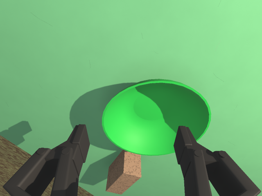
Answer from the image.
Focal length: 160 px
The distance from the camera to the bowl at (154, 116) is 318 mm.
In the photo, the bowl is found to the right of the gripper.
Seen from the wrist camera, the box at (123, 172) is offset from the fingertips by 17 mm to the left.
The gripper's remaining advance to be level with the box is 97 mm.
